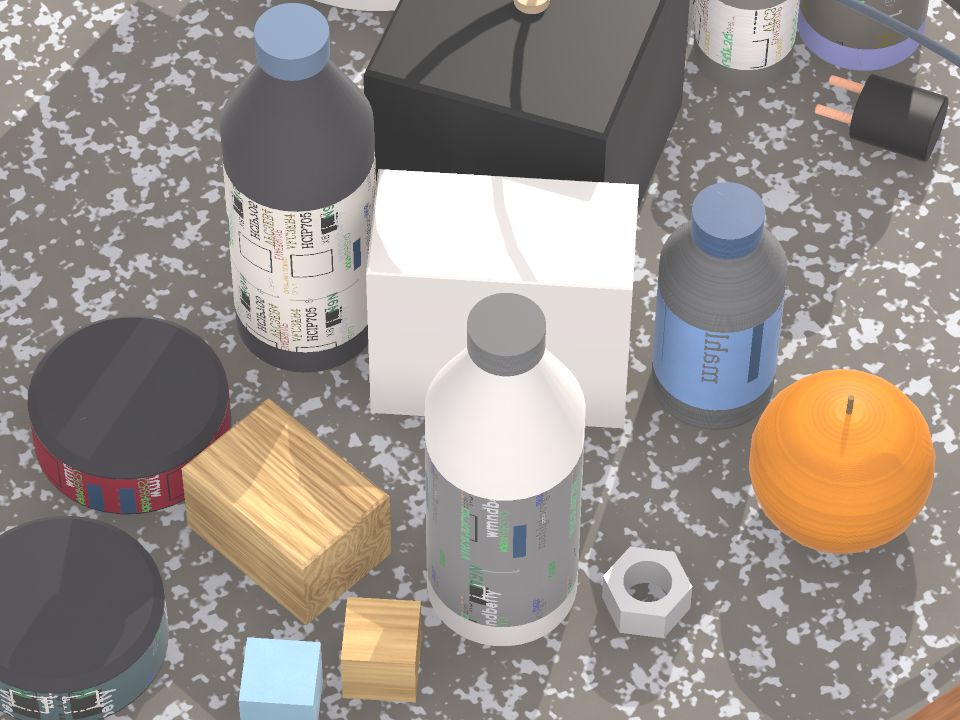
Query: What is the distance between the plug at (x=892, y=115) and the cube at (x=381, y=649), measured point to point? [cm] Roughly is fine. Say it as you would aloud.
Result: Thirty-six centimetres.
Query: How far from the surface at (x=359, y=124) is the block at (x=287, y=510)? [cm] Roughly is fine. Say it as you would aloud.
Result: Sixteen centimetres.
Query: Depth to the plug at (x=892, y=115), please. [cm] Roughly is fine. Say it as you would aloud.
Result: One hundred sixty-five centimetres.
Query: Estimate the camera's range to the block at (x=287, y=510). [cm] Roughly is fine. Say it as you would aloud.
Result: One hundred fifty centimetres.
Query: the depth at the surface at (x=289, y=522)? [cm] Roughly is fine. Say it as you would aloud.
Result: One hundred forty-nine centimetres.
